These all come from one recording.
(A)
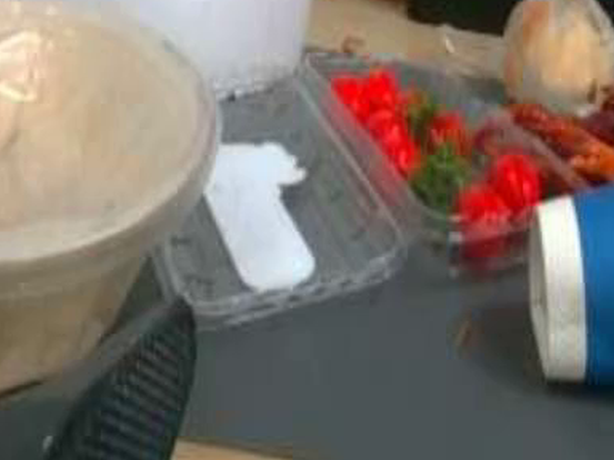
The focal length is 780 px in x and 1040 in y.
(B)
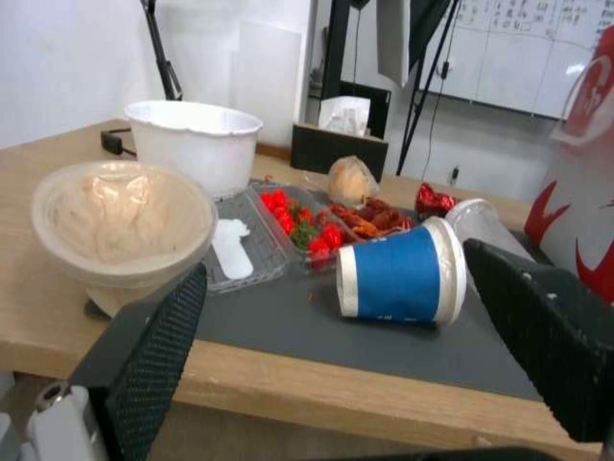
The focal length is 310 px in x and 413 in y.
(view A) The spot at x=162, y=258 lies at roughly 339 millimeters from the camera.
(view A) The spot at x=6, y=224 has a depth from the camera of 346 millimeters.
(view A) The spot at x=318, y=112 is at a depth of 438 millimeters.
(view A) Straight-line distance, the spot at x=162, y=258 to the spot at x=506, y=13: 460 millimeters.
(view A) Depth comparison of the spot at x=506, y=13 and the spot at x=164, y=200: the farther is the spot at x=506, y=13.
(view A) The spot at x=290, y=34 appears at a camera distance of 525 millimeters.
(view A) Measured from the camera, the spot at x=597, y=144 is 415 millimeters away.
